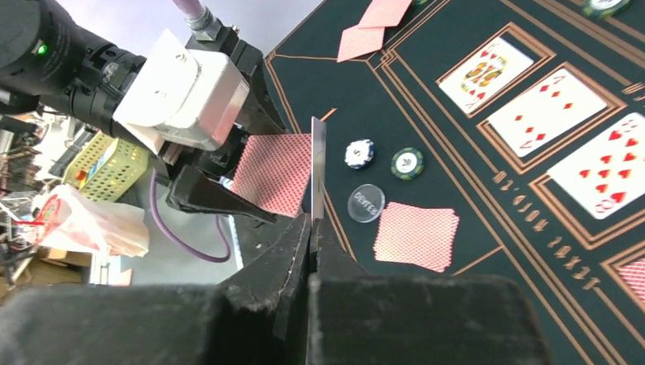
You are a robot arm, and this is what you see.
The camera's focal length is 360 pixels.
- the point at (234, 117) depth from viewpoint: 0.175 meters
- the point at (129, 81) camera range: 0.222 meters
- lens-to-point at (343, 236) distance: 0.459 meters
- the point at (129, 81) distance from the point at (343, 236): 0.309 meters
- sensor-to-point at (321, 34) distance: 0.642 meters
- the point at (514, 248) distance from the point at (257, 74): 0.283 meters
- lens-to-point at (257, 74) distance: 0.240 meters
